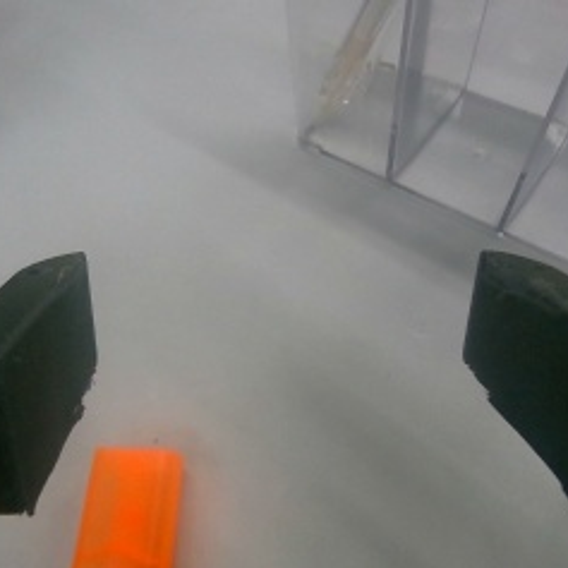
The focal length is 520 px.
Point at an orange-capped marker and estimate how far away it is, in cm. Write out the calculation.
Position in the image: (133, 492)
Edge pixels: (85, 508), (176, 517)
Apparent size = sqrt((176 - 85)^2 + (517 - 508)^2) = 91 px
Physical size: about 2.3 cm
Depth = focal length * physical size / apparent size = 520 * 2.3 / 91 = 13.1 cm
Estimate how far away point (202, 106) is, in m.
0.23
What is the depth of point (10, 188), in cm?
21.7
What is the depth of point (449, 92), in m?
0.20
